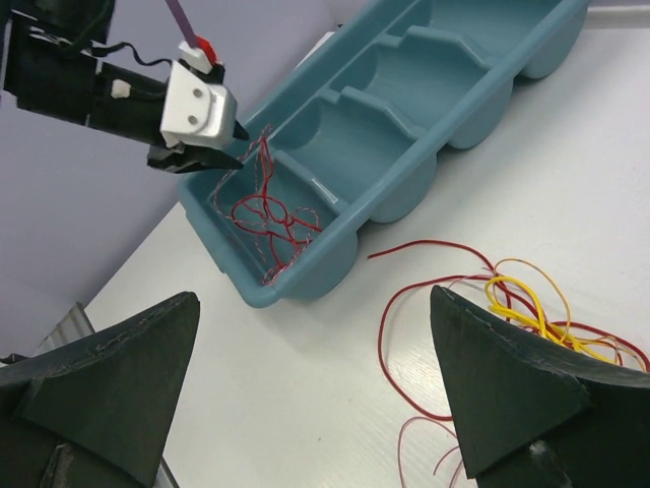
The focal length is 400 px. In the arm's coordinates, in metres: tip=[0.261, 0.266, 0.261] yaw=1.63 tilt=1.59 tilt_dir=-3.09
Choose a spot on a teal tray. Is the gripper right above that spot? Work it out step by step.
Teal tray: at (335, 259)
Where the gripper would land: (462, 450)
Offset right in the picture: about -0.074 m
Offset up in the picture: about 0.174 m
Picture right, in the arm's axes = (cos(yaw), sin(yaw)) = (cos(1.63), sin(1.63)) = (-0.059, 0.998)
Picture up, in the arm's axes = (-sin(yaw), cos(yaw)) = (-0.998, -0.059)
Move = offset right * picture right + offset up * picture up = -0.074 * (-0.059, 0.998) + 0.174 * (-0.998, -0.059) = (-0.169, -0.084) m
Target = tip + move = (0.261, 0.266) + (-0.169, -0.084) = (0.092, 0.182) m
Distance to move = sqrt((-0.169)^2 + (-0.084)^2) = 0.189 m
Lined up (within 0.02 m)? 0.189 >= 0.02, so no
